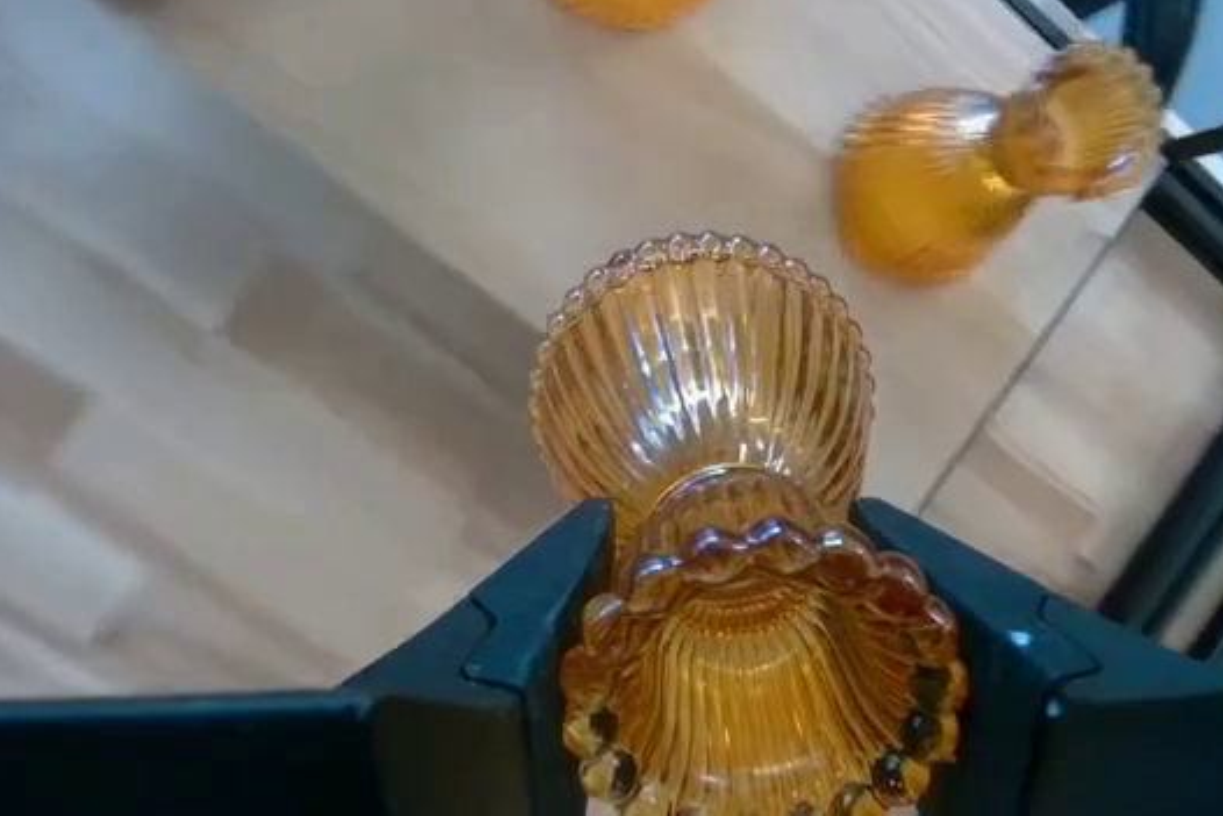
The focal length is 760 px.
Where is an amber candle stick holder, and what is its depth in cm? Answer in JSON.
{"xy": [954, 154], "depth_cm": 22.7}
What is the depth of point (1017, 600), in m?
0.07
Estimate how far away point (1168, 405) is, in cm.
34.9
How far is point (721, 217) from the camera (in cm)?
26.1
